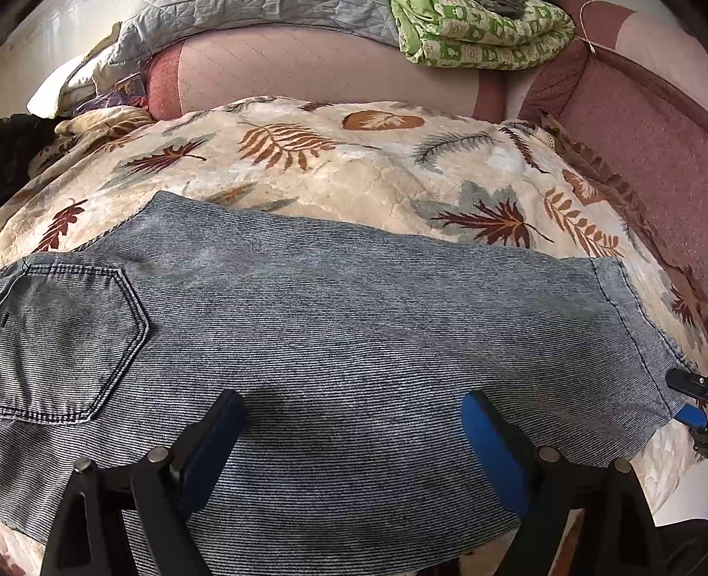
Where in the image do you see the leaf blanket, and how far from the camera (in cm)?
Answer: (x=352, y=174), 24.3 cm
What's the range from the camera to the spot at (x=423, y=90) in cm?
Answer: It's roughly 50.5 cm from the lens.
Where in the image do you see the pants, and how far from the camera (in cm)?
Answer: (x=332, y=347), 13.6 cm
Order the spot at (x=243, y=160) and the spot at (x=336, y=326) by distance to the camera: which is closest?
Answer: That's the spot at (x=336, y=326).
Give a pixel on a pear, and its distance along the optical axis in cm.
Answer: I can't find the pear in this picture.
Where in the image do you see a pink cushion, and how far from the camera (in cm)?
Answer: (x=323, y=73), 46.3 cm
